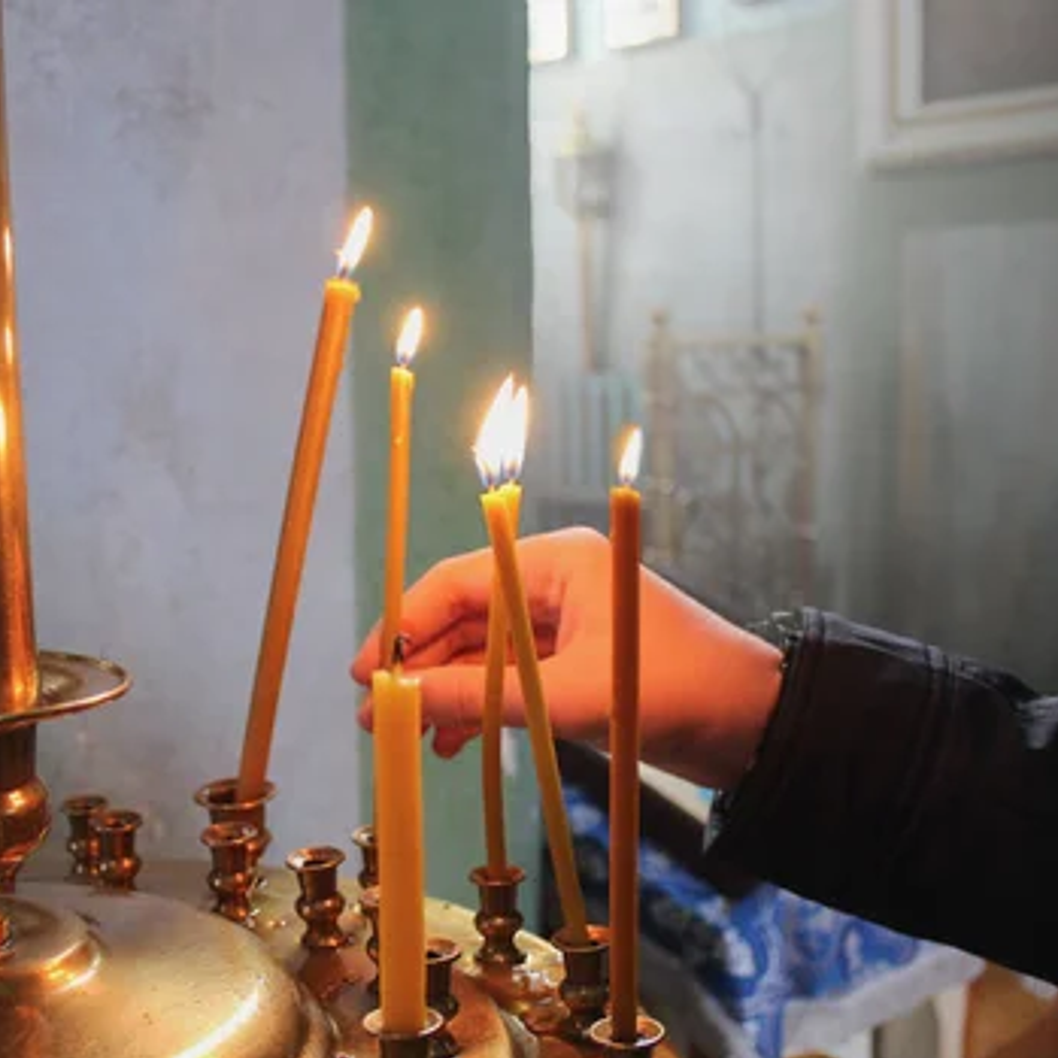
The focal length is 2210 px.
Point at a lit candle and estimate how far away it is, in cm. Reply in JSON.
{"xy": [626, 735], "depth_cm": 69.0}
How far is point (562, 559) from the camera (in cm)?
96.6
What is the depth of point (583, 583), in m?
0.948
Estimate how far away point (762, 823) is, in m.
0.919
